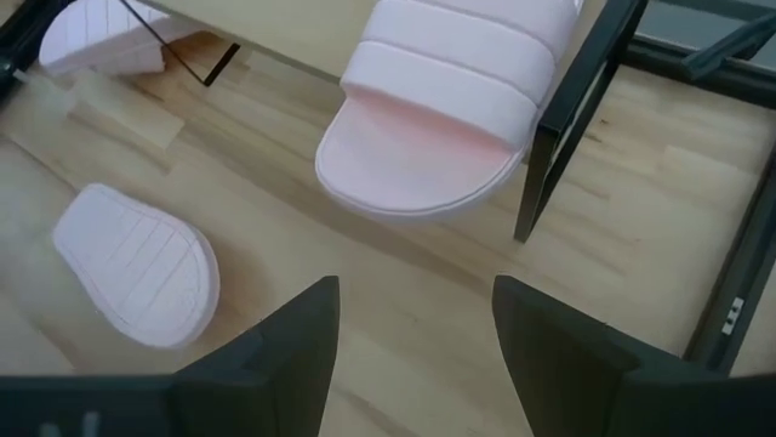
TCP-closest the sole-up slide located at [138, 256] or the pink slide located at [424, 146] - The pink slide.
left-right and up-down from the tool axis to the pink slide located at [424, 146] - Right 0.3 inches, up 0.9 inches.
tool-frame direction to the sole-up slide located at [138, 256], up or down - Down.
